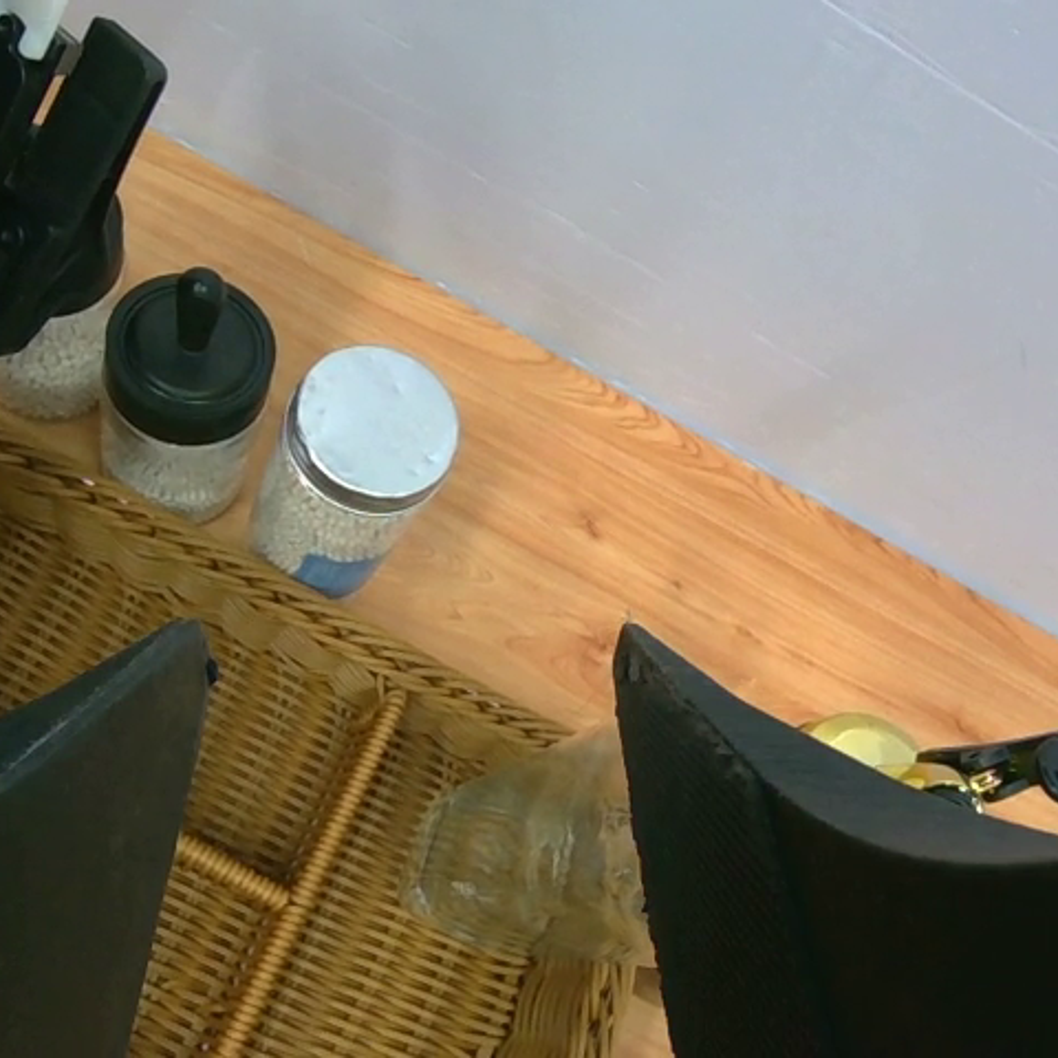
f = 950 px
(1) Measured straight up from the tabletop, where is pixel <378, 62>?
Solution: ~11.2 centimetres
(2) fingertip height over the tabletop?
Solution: ~27.9 centimetres
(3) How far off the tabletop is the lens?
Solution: ~42.0 centimetres
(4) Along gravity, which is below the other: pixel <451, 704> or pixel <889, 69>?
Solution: Pixel <451, 704>
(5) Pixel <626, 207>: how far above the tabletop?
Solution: ~11.1 centimetres
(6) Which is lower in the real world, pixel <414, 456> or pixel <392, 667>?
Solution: Pixel <392, 667>
